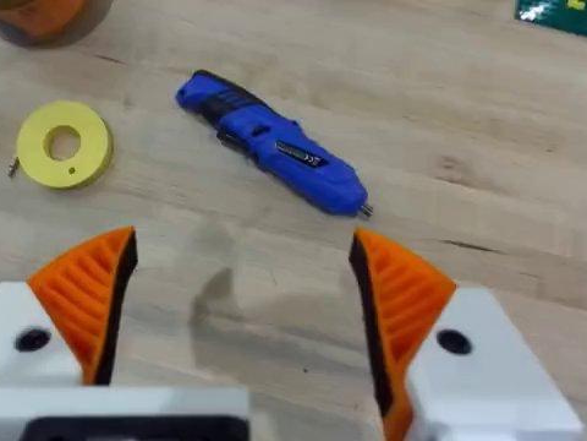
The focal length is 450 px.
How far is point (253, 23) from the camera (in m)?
0.479
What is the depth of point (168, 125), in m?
0.459
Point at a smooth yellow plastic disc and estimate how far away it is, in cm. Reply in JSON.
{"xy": [56, 173], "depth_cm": 43.4}
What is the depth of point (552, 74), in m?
0.468
